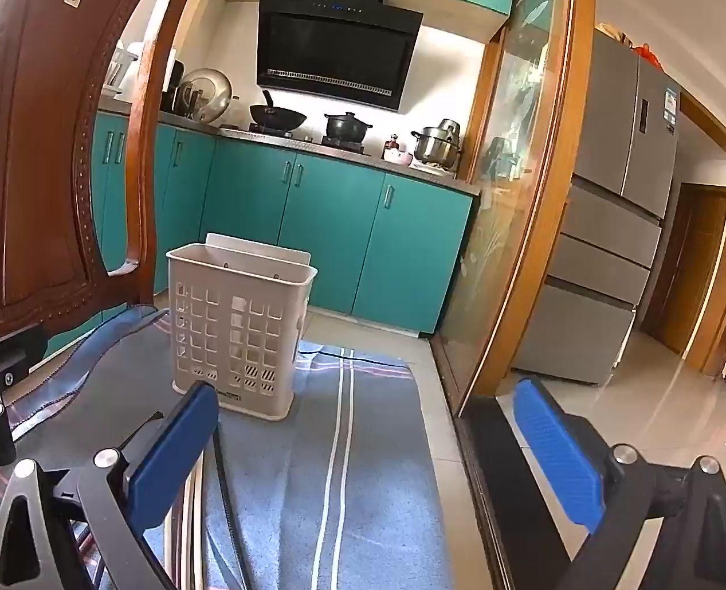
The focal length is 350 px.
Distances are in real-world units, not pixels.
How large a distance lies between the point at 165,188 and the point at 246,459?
128.4 cm

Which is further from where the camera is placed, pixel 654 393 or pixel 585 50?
pixel 654 393

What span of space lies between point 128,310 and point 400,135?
188.5cm

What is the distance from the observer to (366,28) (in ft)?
4.868

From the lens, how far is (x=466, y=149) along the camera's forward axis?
1.846 metres

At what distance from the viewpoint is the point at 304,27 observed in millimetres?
1513

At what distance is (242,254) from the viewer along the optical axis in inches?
14.52

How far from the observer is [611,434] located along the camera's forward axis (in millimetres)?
1253

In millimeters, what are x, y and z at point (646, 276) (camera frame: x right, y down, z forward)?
(1527, -83, 1448)

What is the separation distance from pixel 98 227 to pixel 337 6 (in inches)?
62.03

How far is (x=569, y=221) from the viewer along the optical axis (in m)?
1.401

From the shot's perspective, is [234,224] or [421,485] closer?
[421,485]

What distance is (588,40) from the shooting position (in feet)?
3.004

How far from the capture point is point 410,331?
1.769m

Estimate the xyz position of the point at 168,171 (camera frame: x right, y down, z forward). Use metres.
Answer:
(-0.776, -0.485, 1.190)

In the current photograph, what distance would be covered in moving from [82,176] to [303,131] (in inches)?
71.09
